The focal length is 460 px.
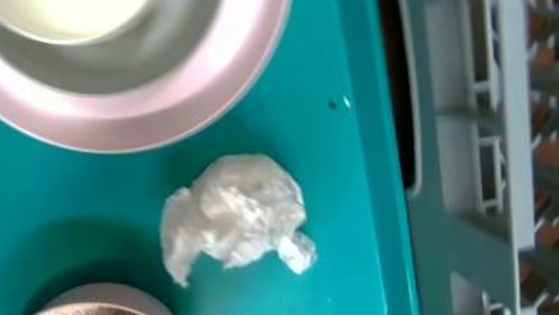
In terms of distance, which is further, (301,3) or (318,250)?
(318,250)

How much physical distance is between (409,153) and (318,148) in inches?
1.99

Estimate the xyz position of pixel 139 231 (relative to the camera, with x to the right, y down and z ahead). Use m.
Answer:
(-0.085, 0.045, 0.270)

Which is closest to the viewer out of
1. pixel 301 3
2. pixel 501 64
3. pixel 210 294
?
pixel 501 64

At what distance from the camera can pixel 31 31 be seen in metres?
0.23

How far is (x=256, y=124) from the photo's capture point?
0.27 m

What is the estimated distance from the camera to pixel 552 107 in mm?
294

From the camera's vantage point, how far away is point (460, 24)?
0.22 m

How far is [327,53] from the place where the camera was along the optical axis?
0.27 m

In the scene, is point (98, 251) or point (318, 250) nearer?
point (98, 251)

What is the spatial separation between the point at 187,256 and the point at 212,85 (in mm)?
93

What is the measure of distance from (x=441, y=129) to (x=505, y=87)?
51 mm

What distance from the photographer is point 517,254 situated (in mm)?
205

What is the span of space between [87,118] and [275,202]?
4.39 inches

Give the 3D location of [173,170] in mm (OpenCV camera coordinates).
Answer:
(-63, 8, 267)

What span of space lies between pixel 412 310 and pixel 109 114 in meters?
0.22

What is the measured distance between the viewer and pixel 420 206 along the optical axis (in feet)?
0.89

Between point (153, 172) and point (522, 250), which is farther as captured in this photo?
point (153, 172)

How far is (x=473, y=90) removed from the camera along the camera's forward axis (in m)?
0.22

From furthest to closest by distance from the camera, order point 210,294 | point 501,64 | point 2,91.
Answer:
1. point 210,294
2. point 2,91
3. point 501,64

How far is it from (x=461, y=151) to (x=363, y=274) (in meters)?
0.11

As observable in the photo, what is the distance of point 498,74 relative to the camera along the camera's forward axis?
0.634ft

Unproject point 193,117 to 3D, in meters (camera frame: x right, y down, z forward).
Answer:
(-0.047, -0.021, 0.246)
